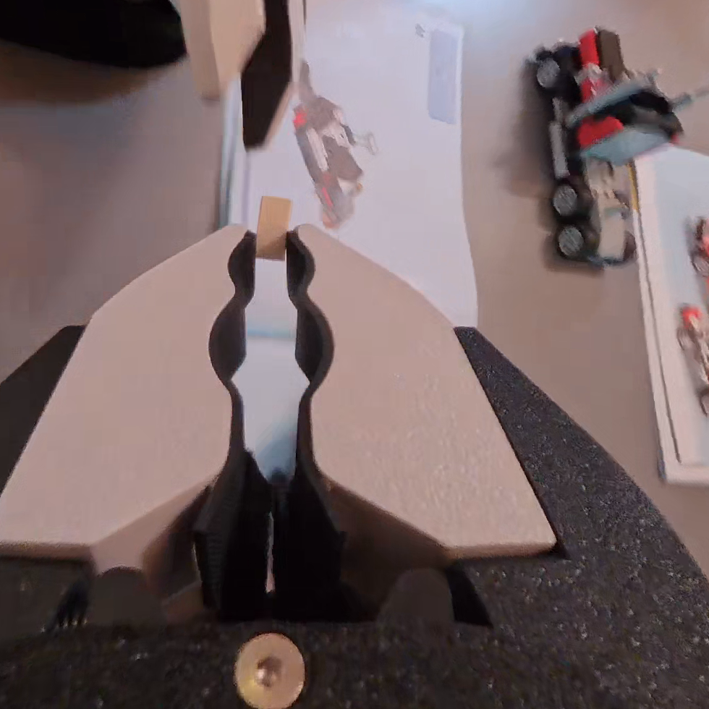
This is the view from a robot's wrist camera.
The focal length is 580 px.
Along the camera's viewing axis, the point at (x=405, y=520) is seventy-one millimetres out.
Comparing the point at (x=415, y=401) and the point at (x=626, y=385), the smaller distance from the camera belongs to the point at (x=415, y=401).
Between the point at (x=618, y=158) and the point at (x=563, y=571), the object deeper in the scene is the point at (x=618, y=158).
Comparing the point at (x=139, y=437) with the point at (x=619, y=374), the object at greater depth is the point at (x=619, y=374).
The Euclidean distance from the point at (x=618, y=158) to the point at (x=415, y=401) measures three hundred six millimetres.
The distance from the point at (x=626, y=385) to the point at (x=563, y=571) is three hundred four millimetres.
